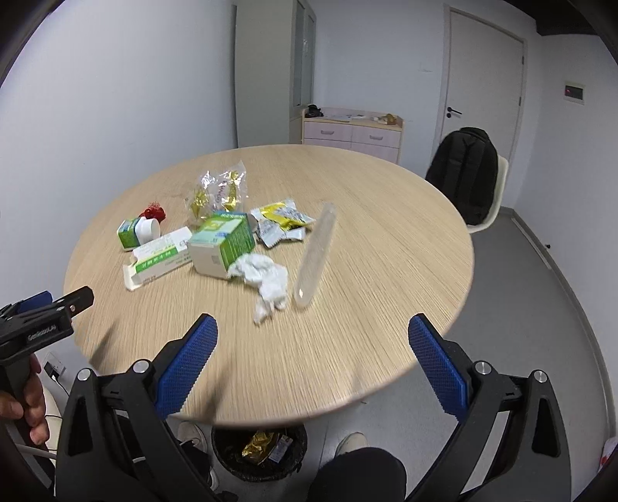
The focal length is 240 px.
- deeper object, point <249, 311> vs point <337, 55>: point <337, 55>
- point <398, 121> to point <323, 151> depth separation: 89 centimeters
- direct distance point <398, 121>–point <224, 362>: 194 centimeters
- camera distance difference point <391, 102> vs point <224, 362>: 161 centimeters
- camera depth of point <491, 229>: 182 centimeters
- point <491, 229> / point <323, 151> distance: 198 centimeters
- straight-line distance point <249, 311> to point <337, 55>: 232 centimeters
